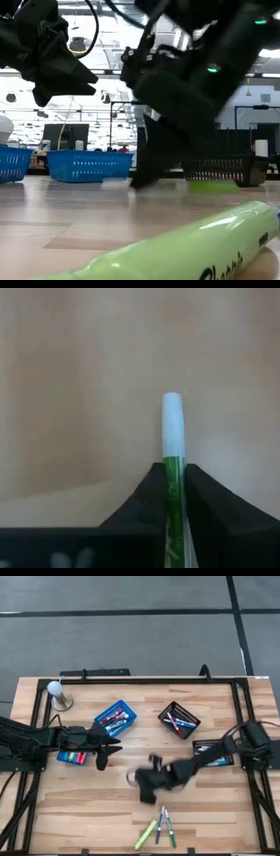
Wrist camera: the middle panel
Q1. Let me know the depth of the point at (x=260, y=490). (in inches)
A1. The depth is 4.4 in.

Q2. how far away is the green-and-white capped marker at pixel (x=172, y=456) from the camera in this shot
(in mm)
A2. It's about 100 mm away.

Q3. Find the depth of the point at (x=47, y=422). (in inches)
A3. The depth is 4.8 in.

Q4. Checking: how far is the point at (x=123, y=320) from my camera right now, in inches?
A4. The depth is 5.4 in.

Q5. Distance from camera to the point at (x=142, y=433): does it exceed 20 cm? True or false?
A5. false

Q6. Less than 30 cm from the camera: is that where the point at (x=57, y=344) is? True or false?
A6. true

